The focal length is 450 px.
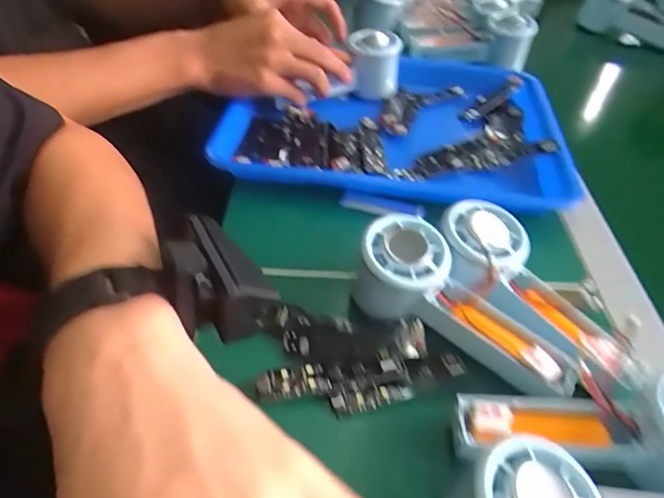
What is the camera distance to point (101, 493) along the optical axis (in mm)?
137

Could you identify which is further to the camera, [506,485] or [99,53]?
[99,53]

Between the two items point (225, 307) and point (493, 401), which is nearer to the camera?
point (225, 307)

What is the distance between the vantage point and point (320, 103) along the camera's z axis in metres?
0.50

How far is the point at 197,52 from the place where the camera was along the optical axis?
1.378 ft

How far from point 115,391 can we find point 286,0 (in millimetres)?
486

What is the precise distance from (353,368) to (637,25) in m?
0.71

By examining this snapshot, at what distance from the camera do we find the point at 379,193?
0.41 metres

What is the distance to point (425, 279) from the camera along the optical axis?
27.5 cm

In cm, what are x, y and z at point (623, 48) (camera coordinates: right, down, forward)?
(50.4, -34.6, 77.4)

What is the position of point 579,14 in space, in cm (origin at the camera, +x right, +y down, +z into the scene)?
(39.4, -37.3, 71.1)

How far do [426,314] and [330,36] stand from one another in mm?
368

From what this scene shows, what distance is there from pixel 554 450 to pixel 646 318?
9.83 inches

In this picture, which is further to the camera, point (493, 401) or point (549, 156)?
point (549, 156)

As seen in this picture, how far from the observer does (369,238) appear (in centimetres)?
29.1

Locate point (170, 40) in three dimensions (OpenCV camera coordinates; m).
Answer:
(-0.146, -0.188, 0.402)

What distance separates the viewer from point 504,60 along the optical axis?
1.792ft

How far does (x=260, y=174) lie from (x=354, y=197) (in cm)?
8.8

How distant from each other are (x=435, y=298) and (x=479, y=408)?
0.233ft

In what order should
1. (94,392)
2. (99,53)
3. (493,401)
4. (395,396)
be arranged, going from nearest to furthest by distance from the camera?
(94,392)
(493,401)
(395,396)
(99,53)

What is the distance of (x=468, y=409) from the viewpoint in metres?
0.25

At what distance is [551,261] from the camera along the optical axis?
396 millimetres

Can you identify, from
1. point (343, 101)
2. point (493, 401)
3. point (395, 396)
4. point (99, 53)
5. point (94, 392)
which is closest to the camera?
point (94, 392)
